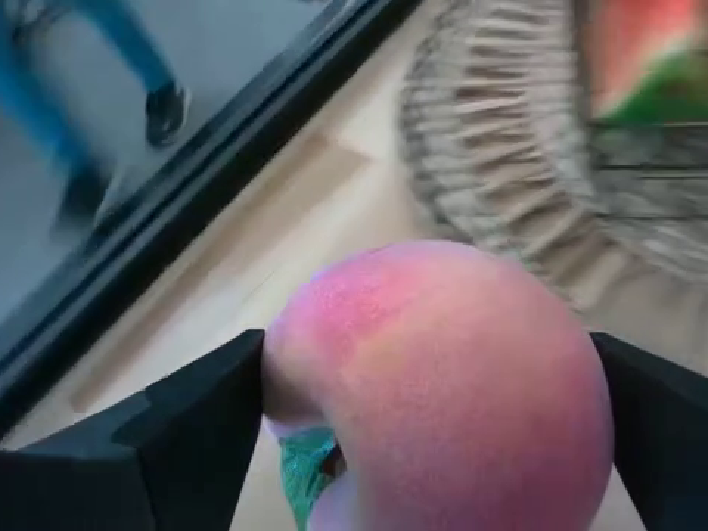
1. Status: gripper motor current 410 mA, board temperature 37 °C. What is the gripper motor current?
410 mA
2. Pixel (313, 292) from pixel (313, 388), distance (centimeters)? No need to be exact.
2 cm
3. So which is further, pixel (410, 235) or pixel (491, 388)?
Pixel (410, 235)
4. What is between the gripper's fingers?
A pink peach is between the gripper's fingers.
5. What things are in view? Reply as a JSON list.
["peach", "black gripper fingers", "woven placemat", "wooden table", "red and green object", "person's legs", "black shoes"]
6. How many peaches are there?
There is one peach.
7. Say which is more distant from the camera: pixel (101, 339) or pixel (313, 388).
Pixel (101, 339)
